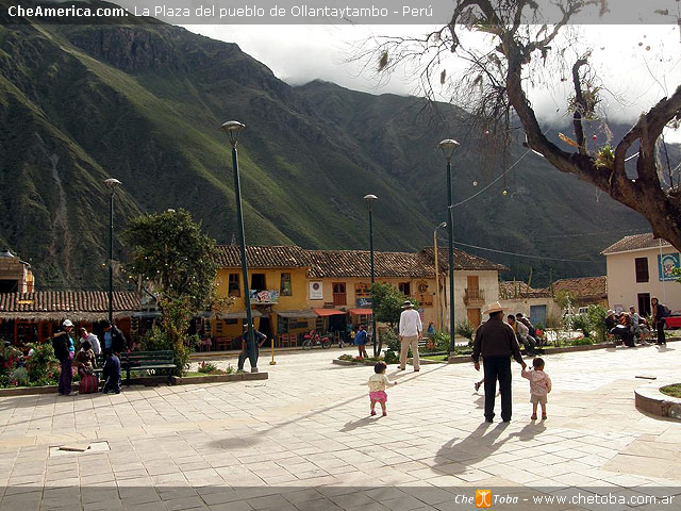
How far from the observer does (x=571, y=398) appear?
30.1 ft

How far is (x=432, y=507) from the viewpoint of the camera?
4.45 metres

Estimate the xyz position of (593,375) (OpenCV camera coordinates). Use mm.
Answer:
(4884, 2313, 12031)

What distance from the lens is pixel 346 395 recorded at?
35.0 feet

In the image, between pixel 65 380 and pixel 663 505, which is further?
pixel 65 380

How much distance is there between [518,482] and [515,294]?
42.0 metres

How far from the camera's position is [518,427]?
718cm

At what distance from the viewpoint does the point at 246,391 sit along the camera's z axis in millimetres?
11812

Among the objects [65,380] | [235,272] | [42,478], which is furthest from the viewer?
[235,272]

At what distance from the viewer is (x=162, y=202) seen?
239 feet

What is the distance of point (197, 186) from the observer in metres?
74.6

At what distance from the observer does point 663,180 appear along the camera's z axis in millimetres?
6996

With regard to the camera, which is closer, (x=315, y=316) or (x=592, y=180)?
(x=592, y=180)

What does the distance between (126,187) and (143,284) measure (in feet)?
165

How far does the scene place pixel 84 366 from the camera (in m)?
12.0

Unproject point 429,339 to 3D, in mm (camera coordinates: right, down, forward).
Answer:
(3046, 2864, 21344)

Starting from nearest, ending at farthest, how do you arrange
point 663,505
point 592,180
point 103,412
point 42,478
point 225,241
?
point 663,505, point 42,478, point 592,180, point 103,412, point 225,241

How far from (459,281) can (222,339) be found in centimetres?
1704

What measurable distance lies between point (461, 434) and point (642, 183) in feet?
11.0

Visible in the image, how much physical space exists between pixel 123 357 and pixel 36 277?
44908 mm

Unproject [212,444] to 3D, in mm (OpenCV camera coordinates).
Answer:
(-1401, 2063, 6801)

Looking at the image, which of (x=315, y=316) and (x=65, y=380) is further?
(x=315, y=316)

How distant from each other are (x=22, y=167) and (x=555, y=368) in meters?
61.9
